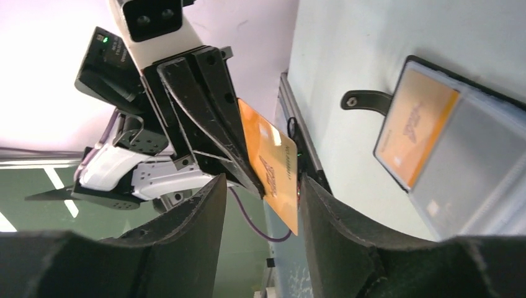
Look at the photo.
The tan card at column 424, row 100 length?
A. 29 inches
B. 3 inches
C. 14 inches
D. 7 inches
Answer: B
